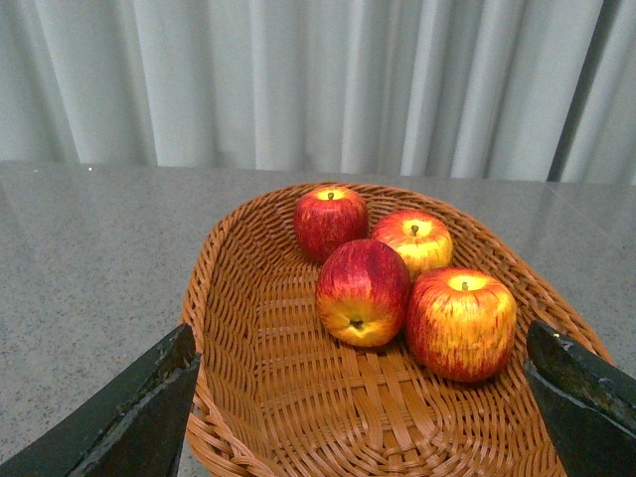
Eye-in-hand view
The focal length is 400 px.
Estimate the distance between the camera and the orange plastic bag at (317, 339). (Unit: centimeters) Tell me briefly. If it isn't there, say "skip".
skip
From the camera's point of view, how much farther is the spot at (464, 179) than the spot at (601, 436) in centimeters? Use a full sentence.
The depth gap between the spot at (601, 436) and the farther spot at (464, 179) is 57 cm.
